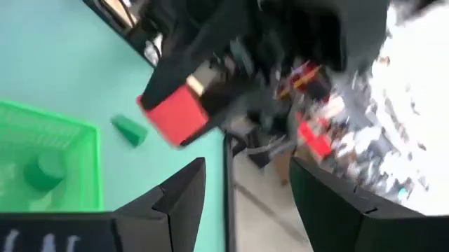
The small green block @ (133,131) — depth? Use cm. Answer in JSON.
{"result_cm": 37.5}
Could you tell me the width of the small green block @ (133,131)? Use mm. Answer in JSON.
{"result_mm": 30}
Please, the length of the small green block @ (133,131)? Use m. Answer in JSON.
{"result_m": 0.064}
